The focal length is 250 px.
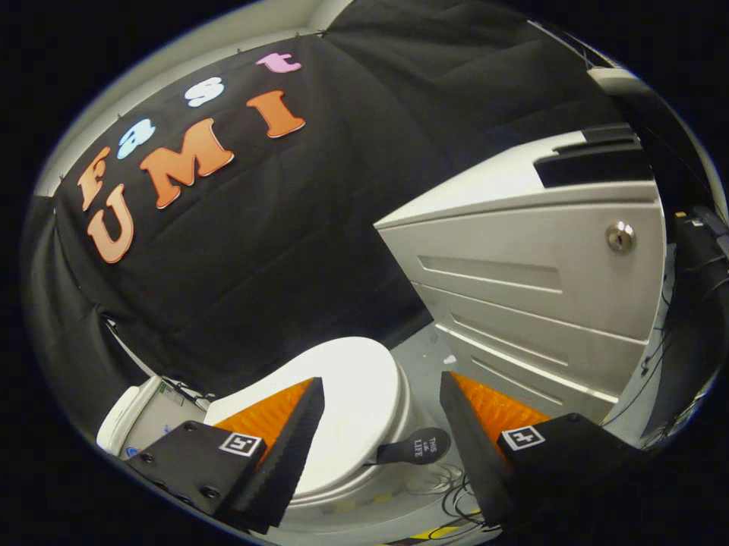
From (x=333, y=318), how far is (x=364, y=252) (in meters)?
0.425

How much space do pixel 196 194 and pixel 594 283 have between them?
3.847ft

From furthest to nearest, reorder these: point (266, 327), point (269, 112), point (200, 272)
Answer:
point (266, 327)
point (200, 272)
point (269, 112)

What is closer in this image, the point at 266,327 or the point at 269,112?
the point at 269,112

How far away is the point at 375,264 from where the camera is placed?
1197 mm

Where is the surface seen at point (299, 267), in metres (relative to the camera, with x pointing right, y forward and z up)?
(-0.290, 1.085, 0.031)

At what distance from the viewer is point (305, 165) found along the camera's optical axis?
36.19 inches

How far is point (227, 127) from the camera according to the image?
0.741 meters

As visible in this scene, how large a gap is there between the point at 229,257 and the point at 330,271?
46.7 centimetres

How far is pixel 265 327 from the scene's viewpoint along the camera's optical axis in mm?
1155

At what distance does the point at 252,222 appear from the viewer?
3.088 ft

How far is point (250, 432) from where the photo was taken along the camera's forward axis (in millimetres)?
77

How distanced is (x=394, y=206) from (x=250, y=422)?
111.8cm

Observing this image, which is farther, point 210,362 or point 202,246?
point 210,362

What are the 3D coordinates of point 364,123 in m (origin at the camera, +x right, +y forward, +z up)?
(-0.015, 0.908, 0.752)

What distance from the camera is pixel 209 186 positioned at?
0.819 metres

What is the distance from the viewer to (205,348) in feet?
3.637
